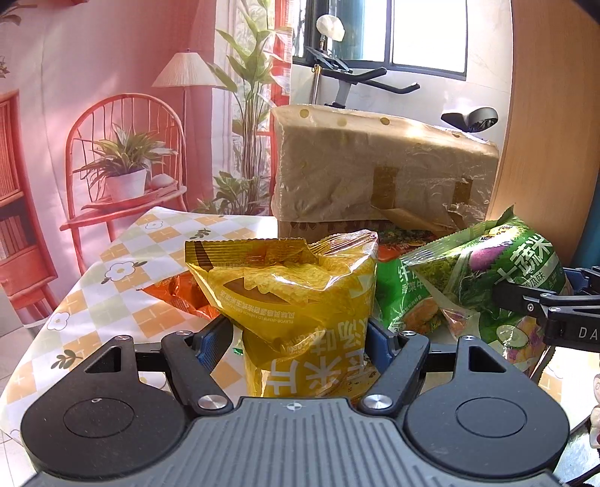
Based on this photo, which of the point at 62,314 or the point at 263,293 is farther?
the point at 62,314

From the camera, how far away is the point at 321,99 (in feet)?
4.997

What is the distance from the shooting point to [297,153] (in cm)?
29.3

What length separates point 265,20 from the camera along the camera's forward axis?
0.790 metres

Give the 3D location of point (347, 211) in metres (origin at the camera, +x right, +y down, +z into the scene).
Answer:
(0.061, -0.050, 0.323)

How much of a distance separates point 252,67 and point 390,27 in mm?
969

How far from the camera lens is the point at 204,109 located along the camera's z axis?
2.677 feet

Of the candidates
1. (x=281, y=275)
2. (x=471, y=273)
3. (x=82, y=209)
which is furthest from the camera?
(x=82, y=209)

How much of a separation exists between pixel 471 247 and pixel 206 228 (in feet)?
1.523

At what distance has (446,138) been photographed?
269mm

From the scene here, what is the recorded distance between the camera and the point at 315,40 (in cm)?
141.3

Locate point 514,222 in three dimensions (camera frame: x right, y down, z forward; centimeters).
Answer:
(18.6, -2.7, 18.3)

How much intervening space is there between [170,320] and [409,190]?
1.070 ft

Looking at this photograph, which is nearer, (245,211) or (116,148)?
(116,148)

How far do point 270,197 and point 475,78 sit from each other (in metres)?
1.123

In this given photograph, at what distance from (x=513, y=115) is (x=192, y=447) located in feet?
2.718

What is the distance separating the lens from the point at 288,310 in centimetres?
12.0

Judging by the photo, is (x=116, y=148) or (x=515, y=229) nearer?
(x=515, y=229)

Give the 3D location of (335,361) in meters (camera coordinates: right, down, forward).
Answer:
(0.018, 0.048, 0.118)

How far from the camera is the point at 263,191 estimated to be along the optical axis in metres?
1.168

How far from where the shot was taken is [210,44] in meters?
0.704

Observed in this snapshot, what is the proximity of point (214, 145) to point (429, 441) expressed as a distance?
101.1 cm

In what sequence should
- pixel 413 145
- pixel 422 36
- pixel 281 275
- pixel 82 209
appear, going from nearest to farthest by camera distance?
pixel 281 275 → pixel 413 145 → pixel 82 209 → pixel 422 36
